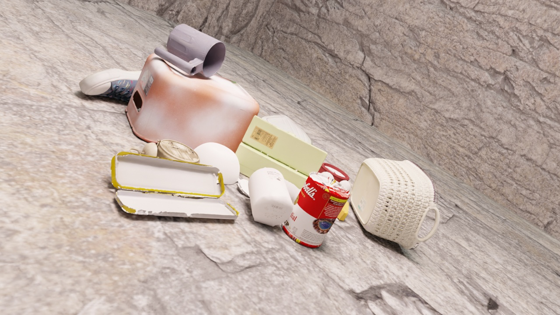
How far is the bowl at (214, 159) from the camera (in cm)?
85.0
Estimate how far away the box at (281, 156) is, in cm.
90.1
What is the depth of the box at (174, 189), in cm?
66.5
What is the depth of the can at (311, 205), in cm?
76.3
